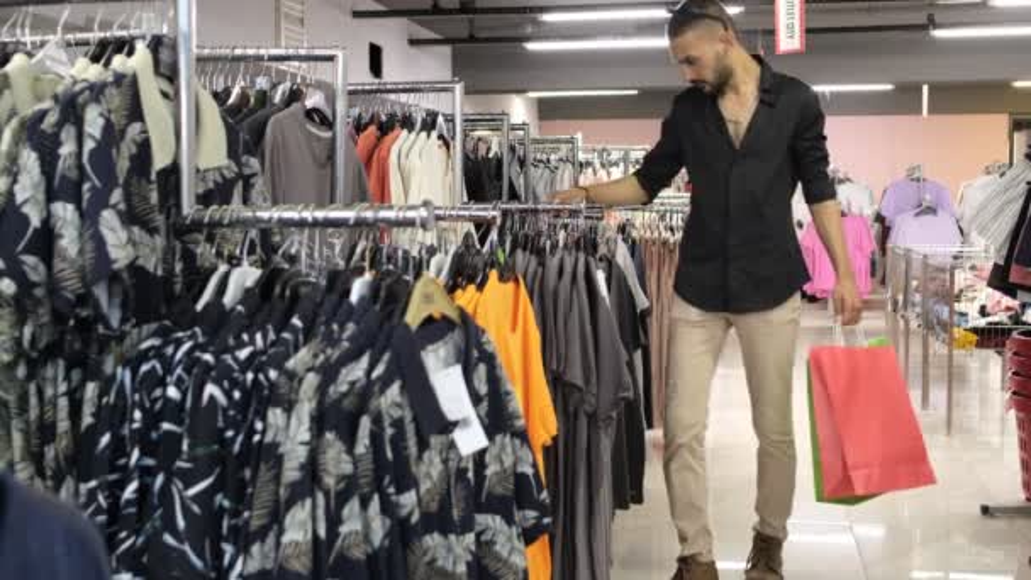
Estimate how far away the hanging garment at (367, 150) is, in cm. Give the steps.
Edges: (376, 124), (360, 163)
True span ≈ 16.9 cm
Span in the image = √((376 - 360)² + (163 - 124)²) = 42 px
Focal length ≈ 1150 px
Distance = focal length × true span / span in the image = 1150 × 16.9 / 42 = 462.7 cm
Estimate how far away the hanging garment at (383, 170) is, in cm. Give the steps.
Edges: (392, 129), (381, 204)
True span ≈ 30.6 cm
Span in the image = √((392 - 381)² + (204 - 129)²) = 76 px
Distance = focal length × true span / span in the image = 1150 × 30.6 / 76 = 463.0 cm
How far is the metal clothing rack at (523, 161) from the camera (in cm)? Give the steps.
Edges: (520, 122), (523, 203)
True span ≈ 36.8 cm
Span in the image = √((523 - 520)² + (203 - 122)²) = 81 px
Distance = focal length × true span / span in the image = 1150 × 36.8 / 81 = 522.5 cm
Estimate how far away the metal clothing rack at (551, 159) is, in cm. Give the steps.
Edges: (557, 135), (557, 189)
True span ≈ 28.2 cm
Span in the image = 189 - 135 = 54 px
Distance = focal length × true span / span in the image = 1150 × 28.2 / 54 = 600.6 cm
